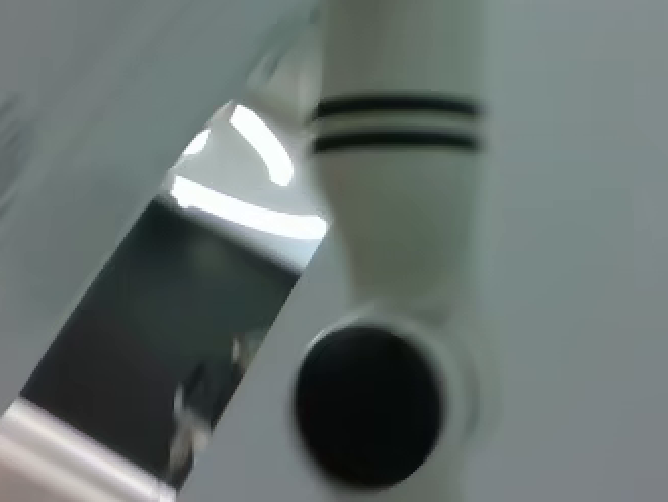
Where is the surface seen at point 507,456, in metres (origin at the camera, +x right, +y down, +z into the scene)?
(0.109, 0.129, 0.769)

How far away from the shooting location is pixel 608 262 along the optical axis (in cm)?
78.6

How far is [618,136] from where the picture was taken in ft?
2.65

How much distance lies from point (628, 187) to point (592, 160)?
30 millimetres

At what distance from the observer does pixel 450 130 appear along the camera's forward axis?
0.45 meters

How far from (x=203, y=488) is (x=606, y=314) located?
28.3 cm

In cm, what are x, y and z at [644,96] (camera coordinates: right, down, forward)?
(20.8, -10.4, 81.3)

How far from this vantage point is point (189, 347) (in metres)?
5.25

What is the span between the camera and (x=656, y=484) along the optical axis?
75.0cm

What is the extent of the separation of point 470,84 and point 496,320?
35.2 centimetres

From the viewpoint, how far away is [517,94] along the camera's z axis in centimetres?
82.7

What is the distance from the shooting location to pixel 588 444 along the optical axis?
0.76 m

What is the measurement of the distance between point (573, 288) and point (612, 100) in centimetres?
13.3

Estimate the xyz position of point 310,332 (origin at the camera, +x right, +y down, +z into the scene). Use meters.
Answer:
(-0.015, 0.054, 0.813)

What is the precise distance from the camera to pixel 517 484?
0.76 metres

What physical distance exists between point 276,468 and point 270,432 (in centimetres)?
2.4

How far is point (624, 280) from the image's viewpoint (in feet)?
2.56

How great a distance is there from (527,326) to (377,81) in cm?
37.4
